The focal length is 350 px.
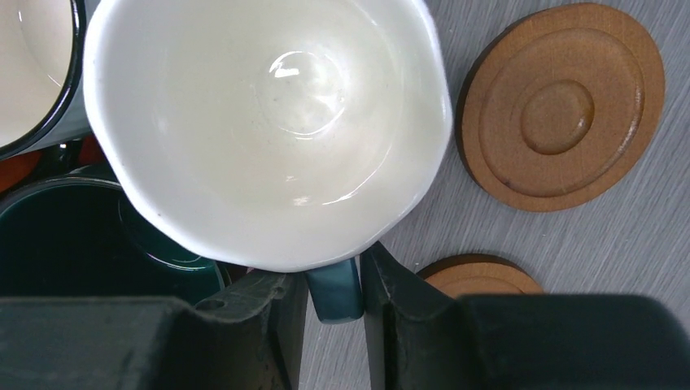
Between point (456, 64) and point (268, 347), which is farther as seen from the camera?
point (456, 64)

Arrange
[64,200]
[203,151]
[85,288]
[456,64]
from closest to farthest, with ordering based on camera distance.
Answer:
[203,151] → [64,200] → [85,288] → [456,64]

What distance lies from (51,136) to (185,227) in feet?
0.165

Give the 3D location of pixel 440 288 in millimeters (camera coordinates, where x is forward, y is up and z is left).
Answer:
(223, -57, -63)

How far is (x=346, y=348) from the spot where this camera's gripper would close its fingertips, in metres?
0.131

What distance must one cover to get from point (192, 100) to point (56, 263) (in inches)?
4.60

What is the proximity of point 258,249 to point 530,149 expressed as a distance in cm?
16.9

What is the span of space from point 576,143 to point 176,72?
0.206 m

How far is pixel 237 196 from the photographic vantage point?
93 mm

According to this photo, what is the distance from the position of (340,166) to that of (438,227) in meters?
0.140

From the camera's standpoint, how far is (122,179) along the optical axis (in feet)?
0.267

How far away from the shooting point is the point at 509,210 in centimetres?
21.6

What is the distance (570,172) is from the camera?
0.199m

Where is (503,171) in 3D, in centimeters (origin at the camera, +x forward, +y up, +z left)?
(19.8, 1.6, -9.2)

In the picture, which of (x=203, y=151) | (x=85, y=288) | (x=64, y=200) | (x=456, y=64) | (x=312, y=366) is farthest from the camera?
(x=312, y=366)

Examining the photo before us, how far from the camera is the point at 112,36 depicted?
0.073 m

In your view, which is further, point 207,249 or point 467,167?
point 467,167

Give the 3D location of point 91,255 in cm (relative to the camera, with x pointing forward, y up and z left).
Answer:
(16.5, -2.7, 11.8)

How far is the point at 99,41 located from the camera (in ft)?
0.240

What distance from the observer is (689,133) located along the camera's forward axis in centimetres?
20.3

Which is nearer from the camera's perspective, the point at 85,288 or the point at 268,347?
the point at 268,347

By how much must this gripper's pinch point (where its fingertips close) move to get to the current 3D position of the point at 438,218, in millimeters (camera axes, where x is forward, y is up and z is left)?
(67, 6, -63)

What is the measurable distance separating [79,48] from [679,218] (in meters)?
0.316

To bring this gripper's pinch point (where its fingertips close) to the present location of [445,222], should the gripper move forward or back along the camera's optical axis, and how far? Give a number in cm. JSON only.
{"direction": "forward", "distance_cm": 6.8}

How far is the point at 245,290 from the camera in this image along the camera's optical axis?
8.6 cm

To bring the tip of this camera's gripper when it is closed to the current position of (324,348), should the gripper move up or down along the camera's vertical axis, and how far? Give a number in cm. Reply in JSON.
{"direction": "down", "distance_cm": 8.7}

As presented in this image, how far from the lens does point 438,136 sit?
8.6 cm
